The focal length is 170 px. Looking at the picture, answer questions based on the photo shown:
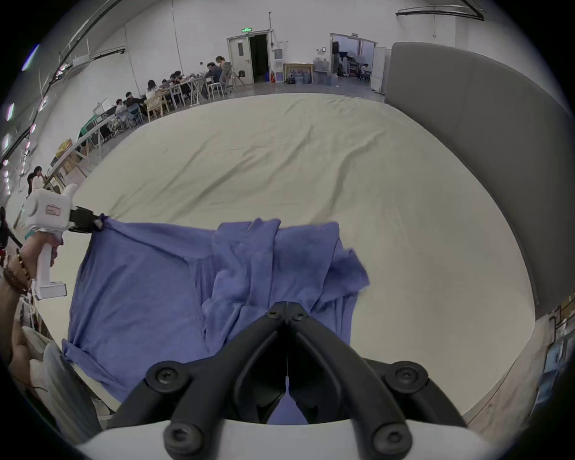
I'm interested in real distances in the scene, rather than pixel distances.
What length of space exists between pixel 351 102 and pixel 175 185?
1011 millimetres

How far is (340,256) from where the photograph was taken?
221 mm

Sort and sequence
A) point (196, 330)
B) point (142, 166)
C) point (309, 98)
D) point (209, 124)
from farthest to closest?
point (309, 98), point (209, 124), point (142, 166), point (196, 330)

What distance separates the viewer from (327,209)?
288mm

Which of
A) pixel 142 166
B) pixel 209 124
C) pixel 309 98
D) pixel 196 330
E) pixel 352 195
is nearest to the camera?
pixel 196 330

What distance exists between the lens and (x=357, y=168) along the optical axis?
1.186ft

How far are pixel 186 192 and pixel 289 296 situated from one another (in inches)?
11.86

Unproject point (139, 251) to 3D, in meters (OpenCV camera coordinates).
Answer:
(-0.262, 0.037, 0.236)

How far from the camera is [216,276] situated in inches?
8.49

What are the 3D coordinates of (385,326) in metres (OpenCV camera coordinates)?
(0.124, 0.121, 0.176)

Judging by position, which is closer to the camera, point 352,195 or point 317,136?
point 352,195

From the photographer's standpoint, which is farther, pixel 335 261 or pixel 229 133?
pixel 229 133

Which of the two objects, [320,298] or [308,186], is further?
[308,186]

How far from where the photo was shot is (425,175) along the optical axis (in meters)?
0.358

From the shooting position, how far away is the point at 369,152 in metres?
0.411

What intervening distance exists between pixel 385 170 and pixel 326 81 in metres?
7.065

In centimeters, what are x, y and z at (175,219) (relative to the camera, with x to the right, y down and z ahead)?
(-20.9, -2.1, 28.4)

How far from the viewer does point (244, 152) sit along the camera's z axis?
413mm

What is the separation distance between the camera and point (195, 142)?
1.609 feet

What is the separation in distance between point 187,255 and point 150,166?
0.435 meters

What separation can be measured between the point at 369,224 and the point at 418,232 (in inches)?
3.99

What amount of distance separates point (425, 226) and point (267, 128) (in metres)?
0.521

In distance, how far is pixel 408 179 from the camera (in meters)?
0.343
